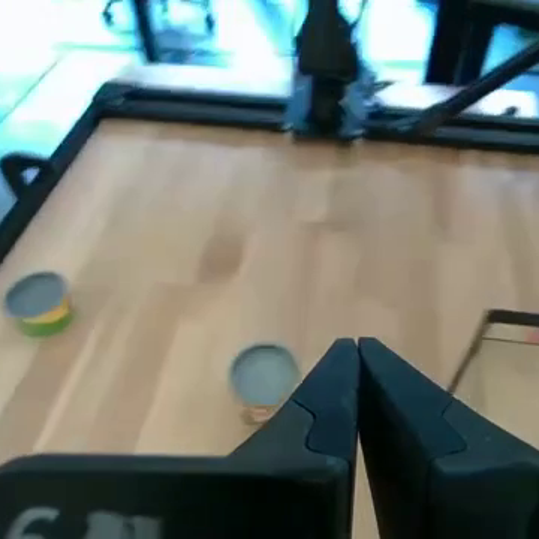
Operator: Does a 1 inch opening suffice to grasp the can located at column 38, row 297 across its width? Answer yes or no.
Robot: No.
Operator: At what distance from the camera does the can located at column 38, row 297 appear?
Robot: 20.5 inches.
